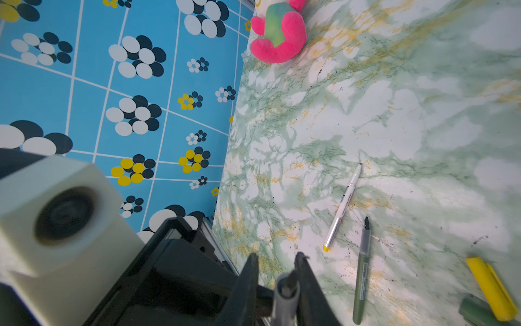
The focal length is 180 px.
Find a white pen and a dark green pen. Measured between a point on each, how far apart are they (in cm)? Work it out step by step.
White pen: at (342, 207), depth ≈ 25.4 cm
Dark green pen: at (361, 276), depth ≈ 22.3 cm
Difference in the image plane ≈ 7.3 cm
Depth difference = 25.4 - 22.3 = 3.1 cm
Straight-line distance = √(difference in the image plane² + depth difference²) = √(7.3² + 3.1²) = 7.9 cm
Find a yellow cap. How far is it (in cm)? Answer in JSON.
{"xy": [489, 287], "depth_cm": 14.7}
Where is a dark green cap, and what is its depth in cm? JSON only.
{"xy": [476, 313], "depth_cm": 15.1}
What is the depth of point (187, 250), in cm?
11.7
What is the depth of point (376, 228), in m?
0.23
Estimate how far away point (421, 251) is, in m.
0.19
